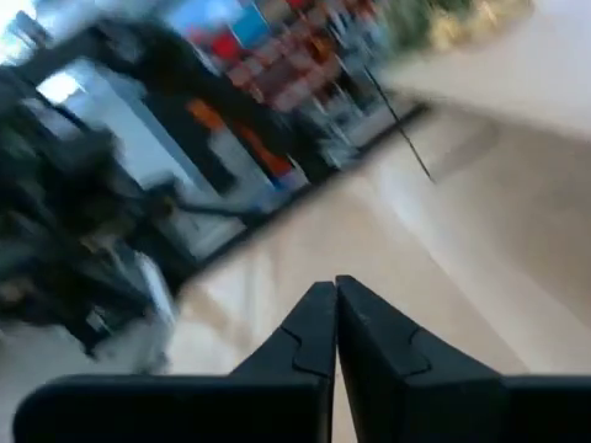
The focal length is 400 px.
What's the depth of the spot at pixel x=257, y=321 in this frame?
A) 51.5 cm B) 34.2 cm C) 77.6 cm D) 22.7 cm
=> A) 51.5 cm
How far is the spot at pixel x=357, y=155 from me, looking through this camera?
A) 44.8 cm B) 76.2 cm
=> B) 76.2 cm
What's the range from the camera to the spot at pixel x=437, y=147?
A) 93.0 cm B) 60.0 cm C) 144.1 cm
=> B) 60.0 cm
In three-dimensional space, how far apart are the spot at pixel x=320, y=19 and the spot at pixel x=237, y=153?
A) 131.0 cm B) 93.2 cm C) 184.1 cm D) 258.8 cm
=> A) 131.0 cm
What is the depth value of the spot at pixel x=576, y=161?
A) 81.2 cm B) 38.0 cm C) 17.8 cm
=> B) 38.0 cm
What distance separates the spot at pixel x=237, y=153 from the camera?
A) 331.3 cm B) 475.6 cm
=> A) 331.3 cm
